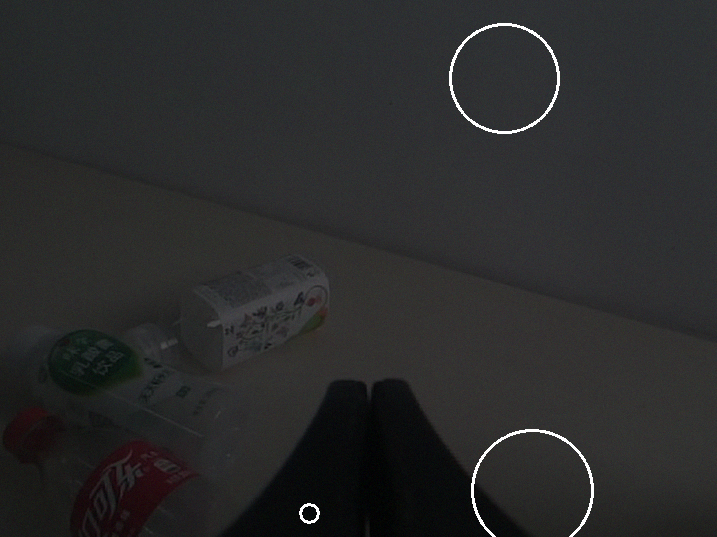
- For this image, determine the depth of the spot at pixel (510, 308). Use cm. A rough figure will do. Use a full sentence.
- The range from the camera to the spot at pixel (510, 308) is 70 cm.
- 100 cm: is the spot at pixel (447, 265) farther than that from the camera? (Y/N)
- N
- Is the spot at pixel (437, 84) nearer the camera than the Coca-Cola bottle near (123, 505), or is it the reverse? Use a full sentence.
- Of the spot at pixel (437, 84) and the Coca-Cola bottle near (123, 505), the lower depth value goes to the Coca-Cola bottle near (123, 505).
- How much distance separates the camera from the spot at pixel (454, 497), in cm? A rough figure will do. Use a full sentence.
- From the look of it, the spot at pixel (454, 497) is 8 cm from the camera.
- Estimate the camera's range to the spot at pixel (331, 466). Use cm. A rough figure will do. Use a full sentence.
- Seen from the camera, the spot at pixel (331, 466) lies at a depth of 9 cm.
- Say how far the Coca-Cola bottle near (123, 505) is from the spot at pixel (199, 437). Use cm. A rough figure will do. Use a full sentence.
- The 3D distance between the Coca-Cola bottle near (123, 505) and the spot at pixel (199, 437) comes to 6 cm.
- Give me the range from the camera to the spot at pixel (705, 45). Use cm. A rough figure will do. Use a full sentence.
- The depth of the spot at pixel (705, 45) is 58 cm.
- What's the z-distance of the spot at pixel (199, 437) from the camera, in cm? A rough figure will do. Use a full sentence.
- From where the picture was taken, the spot at pixel (199, 437) is about 42 cm away.
